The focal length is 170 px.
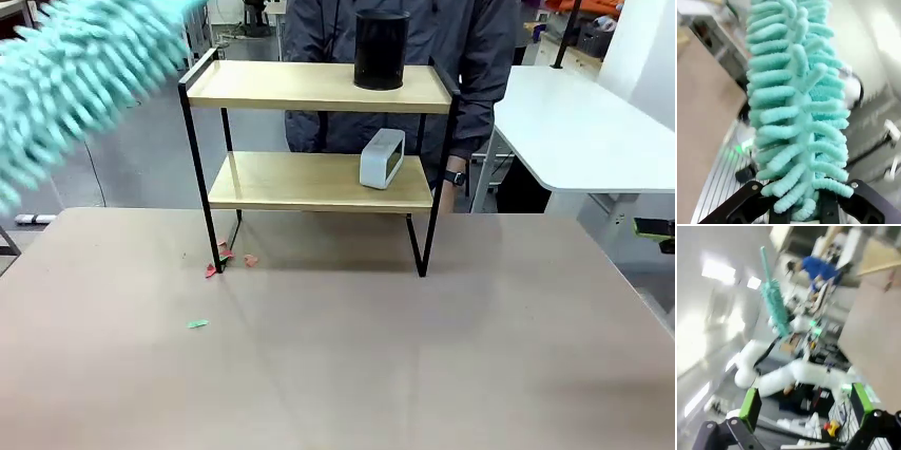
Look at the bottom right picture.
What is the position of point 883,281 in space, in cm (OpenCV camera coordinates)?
(45.2, -27.7, 68.9)

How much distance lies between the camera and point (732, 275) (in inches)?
121.42

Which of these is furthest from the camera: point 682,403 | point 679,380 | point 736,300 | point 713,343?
point 736,300

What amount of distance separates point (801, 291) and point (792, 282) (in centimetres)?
44.7

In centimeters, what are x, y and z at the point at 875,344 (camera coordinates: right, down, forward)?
(35.0, 2.6, 62.2)

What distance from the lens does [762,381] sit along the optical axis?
92.2 centimetres

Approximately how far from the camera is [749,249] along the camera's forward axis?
3.349 metres

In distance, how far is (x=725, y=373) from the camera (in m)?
4.394

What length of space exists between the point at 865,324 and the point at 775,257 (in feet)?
18.483

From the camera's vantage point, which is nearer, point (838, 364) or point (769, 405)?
point (838, 364)

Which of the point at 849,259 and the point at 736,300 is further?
the point at 736,300

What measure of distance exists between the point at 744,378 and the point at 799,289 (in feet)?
18.454

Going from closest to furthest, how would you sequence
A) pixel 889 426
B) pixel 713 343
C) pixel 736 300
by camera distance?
1. pixel 889 426
2. pixel 713 343
3. pixel 736 300

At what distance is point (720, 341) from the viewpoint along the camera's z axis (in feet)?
11.881

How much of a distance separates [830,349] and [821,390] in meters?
0.680

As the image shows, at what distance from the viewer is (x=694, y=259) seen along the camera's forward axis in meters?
1.821

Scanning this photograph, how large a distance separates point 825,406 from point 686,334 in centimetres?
234.8

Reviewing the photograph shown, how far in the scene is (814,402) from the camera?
2.332m

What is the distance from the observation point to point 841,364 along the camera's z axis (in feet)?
8.160

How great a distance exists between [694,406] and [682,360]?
3.849 ft

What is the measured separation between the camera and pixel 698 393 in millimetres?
3030

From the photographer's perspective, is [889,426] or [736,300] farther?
[736,300]

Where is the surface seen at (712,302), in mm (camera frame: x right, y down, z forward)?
(-1353, -625, 2727)
